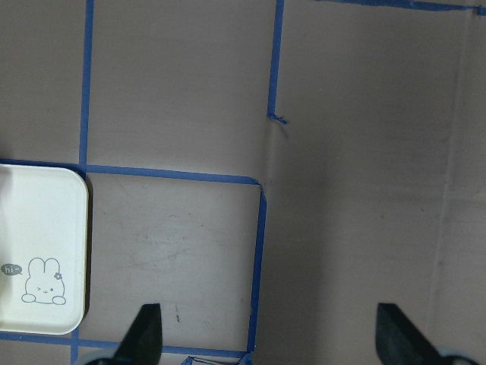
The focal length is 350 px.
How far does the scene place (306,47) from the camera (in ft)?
1.483

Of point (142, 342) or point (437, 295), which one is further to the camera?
point (437, 295)

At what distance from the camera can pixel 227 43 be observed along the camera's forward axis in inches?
17.77

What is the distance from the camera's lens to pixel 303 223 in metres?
0.469

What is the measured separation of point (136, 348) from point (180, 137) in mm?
368

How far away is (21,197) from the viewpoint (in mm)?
463

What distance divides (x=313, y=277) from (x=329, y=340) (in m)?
0.092

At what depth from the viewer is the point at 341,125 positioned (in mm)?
460

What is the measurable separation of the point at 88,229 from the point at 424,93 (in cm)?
47.6

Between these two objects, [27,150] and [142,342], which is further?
[27,150]

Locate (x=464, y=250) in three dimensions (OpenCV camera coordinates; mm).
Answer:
(296, 90, 474)

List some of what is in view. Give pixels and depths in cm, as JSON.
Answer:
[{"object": "tray", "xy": [42, 229], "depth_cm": 46.7}]

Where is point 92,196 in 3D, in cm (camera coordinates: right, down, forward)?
(-20.2, 1.6, 46.5)

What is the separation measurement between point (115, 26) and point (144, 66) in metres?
0.061

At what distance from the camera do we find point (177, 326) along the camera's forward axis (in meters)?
0.480

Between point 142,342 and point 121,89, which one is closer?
point 142,342

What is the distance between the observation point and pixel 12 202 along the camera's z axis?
0.464 meters

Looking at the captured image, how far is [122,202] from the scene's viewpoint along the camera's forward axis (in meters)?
0.466
